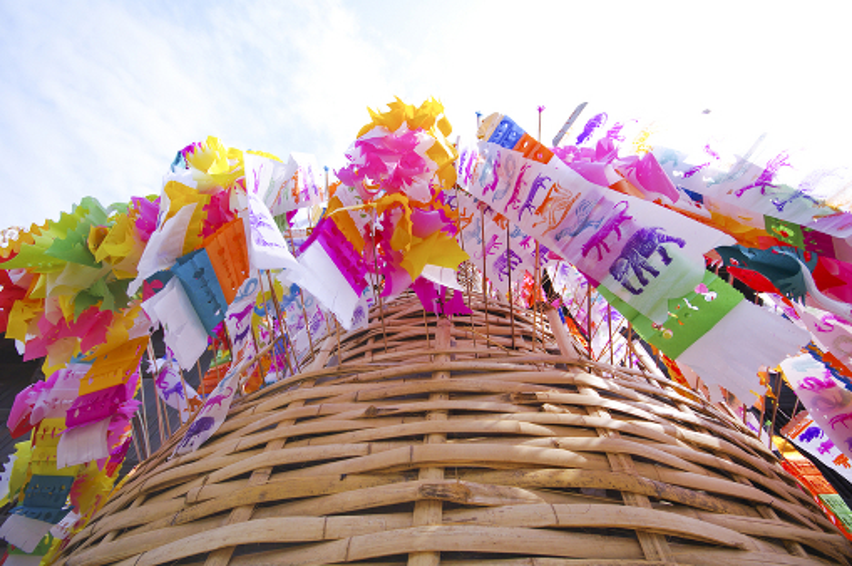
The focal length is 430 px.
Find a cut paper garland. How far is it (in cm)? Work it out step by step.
Position in the image: (626, 255)
Edges: (479, 134), (777, 362)
Apparent size = sqrt((777 - 479)^2 + (362 - 134)^2) = 375 px
True size: about 62.1 cm
Distance = focal length * true size / apparent size = 430 * 62.1 / 375 = 71.2 cm
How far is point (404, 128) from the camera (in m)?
0.951
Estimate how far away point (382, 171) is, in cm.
92.7
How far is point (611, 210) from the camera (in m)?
0.727
